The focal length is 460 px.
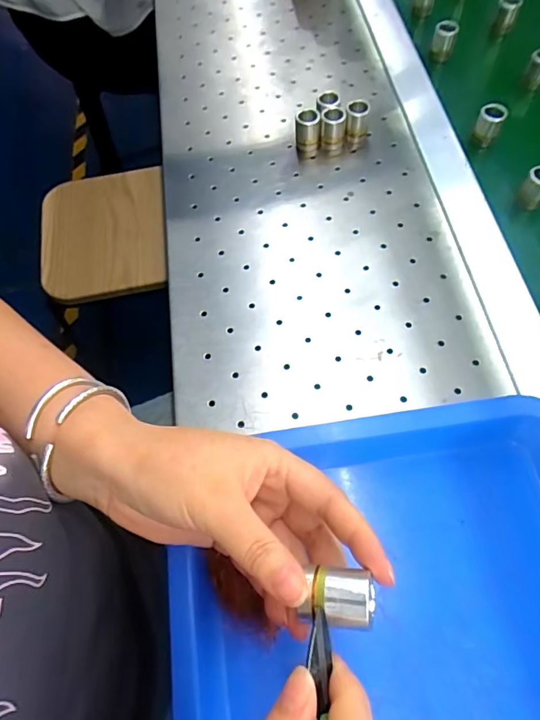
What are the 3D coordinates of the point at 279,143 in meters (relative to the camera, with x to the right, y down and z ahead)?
(0.009, -0.213, 0.447)

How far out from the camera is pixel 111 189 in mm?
793

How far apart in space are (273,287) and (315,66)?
0.281 meters

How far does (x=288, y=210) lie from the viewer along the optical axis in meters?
0.410

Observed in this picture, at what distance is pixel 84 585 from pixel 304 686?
14.8 cm

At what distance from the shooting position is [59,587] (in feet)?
0.742

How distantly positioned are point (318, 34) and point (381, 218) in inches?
11.22

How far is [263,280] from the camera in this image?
0.380 metres

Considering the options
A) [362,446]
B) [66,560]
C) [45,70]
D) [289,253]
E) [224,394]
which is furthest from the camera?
[45,70]

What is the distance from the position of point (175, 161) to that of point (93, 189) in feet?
1.364

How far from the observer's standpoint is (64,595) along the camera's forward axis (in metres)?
0.231

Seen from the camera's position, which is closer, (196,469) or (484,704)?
(196,469)

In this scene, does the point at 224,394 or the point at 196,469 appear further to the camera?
the point at 224,394

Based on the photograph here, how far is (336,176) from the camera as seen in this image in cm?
42.6

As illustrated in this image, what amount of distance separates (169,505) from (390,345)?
0.699 ft

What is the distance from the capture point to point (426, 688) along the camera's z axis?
251 mm

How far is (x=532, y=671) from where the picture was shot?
25.1 cm

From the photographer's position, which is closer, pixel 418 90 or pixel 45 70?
pixel 418 90

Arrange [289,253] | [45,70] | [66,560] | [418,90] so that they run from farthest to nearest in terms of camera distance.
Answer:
[45,70]
[418,90]
[289,253]
[66,560]

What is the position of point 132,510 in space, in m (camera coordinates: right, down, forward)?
(-0.067, 0.073, 0.221)

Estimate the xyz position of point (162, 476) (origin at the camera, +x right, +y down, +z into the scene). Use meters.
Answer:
(-0.049, 0.053, 0.207)

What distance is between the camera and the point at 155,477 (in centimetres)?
20.7

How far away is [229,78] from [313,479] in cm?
44.4
